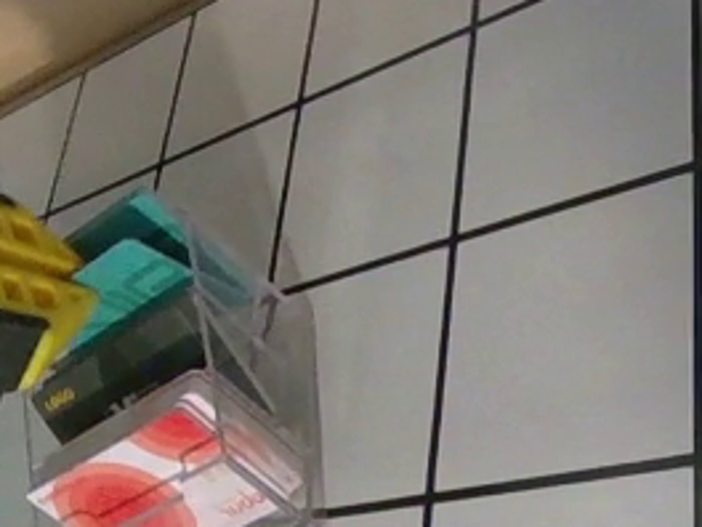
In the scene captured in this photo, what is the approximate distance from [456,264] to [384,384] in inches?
2.01

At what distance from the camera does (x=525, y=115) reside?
399 millimetres

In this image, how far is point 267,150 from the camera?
20.05 inches

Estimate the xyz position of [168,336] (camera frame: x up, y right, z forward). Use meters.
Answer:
(-0.027, -0.064, 0.393)

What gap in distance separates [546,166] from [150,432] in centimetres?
16.8

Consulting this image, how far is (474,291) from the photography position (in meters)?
0.377

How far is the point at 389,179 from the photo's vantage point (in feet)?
1.436

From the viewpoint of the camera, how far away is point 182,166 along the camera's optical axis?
0.556 metres

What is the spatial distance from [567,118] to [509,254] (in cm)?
5.5

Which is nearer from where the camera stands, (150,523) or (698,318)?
(698,318)

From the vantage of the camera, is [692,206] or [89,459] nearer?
[692,206]

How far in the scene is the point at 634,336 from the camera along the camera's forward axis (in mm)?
319

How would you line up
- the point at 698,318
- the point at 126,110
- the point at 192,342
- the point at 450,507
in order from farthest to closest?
the point at 126,110, the point at 192,342, the point at 450,507, the point at 698,318

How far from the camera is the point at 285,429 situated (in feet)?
1.283

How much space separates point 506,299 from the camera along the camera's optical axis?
0.364m

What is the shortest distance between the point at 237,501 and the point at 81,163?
0.996ft

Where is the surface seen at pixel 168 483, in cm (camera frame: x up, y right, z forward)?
(-8.0, -6.5, 39.0)

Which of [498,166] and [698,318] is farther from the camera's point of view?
[498,166]

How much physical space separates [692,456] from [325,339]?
0.174 meters

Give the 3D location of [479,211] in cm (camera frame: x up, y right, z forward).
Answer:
(1.9, 4.8, 39.3)

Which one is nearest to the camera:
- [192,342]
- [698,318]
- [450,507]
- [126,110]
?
[698,318]

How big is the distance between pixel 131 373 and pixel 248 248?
0.324 ft

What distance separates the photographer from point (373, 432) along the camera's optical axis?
14.99 inches
